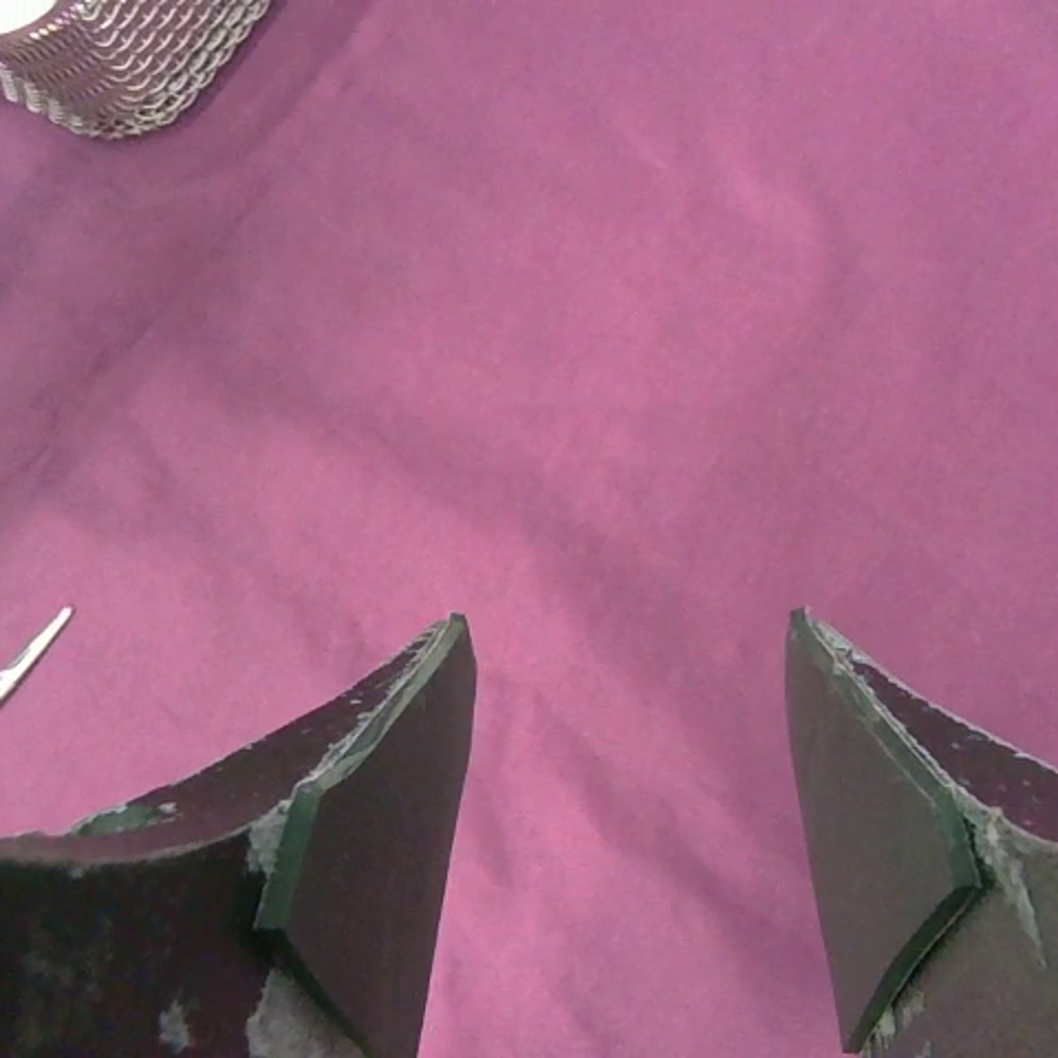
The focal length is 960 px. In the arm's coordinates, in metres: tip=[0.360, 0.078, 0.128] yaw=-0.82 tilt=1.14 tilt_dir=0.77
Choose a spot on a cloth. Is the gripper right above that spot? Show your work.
Cloth: at (995, 325)
Spot straight below the gripper: (654, 699)
Gap right in the picture ~ 0.101 m
Gap up in the picture ~ 0.107 m
Picture right, in the arm's axes = (cos(yaw), sin(yaw)) = (cos(-0.82), sin(-0.82)) = (0.682, -0.731)
Picture up, in the arm's axes = (-sin(yaw), cos(yaw)) = (0.731, 0.682)
Move = gap right * picture right + gap up * picture up = 0.101 * (0.682, -0.731) + 0.107 * (0.731, 0.682) = (0.147, -0.001) m
Goal = tip + move = (0.360, 0.078) + (0.147, -0.001) = (0.507, 0.077) m
Length of the move = sqrt(0.147**2 + (-0.001)**2) = 0.147 m
Lined up (within 0.02 m)? 0.147 >= 0.02, so no
